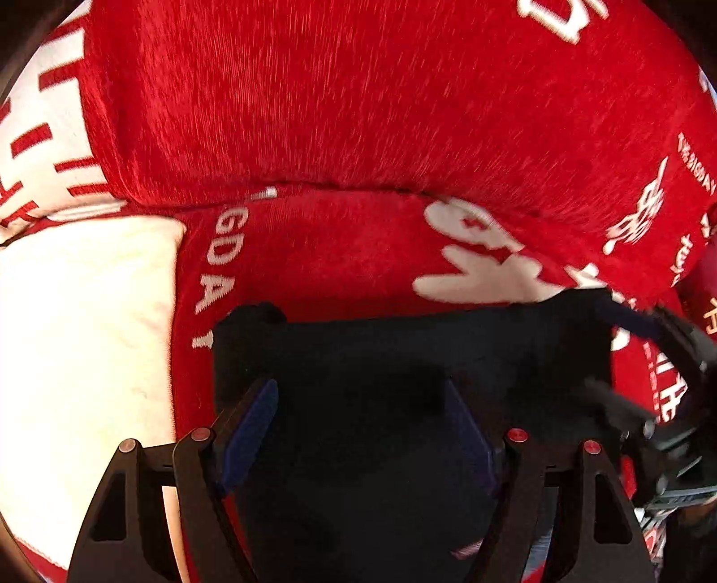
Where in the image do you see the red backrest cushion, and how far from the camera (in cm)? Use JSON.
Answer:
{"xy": [358, 112], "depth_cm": 15.7}

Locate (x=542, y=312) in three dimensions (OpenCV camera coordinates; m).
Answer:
(0.114, 0.006, 0.145)

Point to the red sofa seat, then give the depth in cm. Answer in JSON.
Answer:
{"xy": [340, 250], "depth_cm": 22.0}

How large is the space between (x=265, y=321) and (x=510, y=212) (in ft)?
0.896

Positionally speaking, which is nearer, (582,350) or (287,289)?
(582,350)

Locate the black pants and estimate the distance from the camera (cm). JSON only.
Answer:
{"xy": [403, 350], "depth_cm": 13.0}

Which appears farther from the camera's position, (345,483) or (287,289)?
(287,289)

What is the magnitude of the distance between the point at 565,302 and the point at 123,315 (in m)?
0.330

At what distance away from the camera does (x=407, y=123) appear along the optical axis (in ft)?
0.544

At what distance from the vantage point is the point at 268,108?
5.81 inches

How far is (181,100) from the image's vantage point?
129mm

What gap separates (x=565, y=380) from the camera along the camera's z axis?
0.422ft

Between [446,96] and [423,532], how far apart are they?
0.255 metres

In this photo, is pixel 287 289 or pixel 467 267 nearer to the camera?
pixel 287 289

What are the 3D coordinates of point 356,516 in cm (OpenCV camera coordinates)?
(-0.2, 9.3, 9.4)

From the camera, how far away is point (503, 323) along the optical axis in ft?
0.461

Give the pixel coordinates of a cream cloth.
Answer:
(80, 337)

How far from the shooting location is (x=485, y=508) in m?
0.097

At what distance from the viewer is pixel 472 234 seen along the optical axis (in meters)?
0.260

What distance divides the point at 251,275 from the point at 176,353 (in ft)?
0.272

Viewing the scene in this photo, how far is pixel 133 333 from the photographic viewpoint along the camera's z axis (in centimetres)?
16.0
